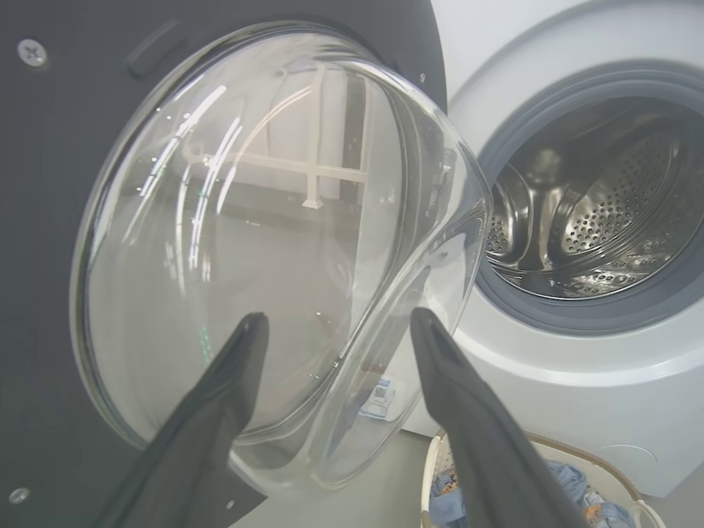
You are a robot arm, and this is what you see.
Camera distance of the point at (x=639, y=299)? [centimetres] 45.2
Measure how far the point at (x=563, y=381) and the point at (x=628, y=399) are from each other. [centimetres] 8.6
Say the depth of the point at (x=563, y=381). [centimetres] 51.0
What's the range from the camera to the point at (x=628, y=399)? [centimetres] 49.3
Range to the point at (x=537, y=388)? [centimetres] 52.0
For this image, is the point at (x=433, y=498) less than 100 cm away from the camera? yes
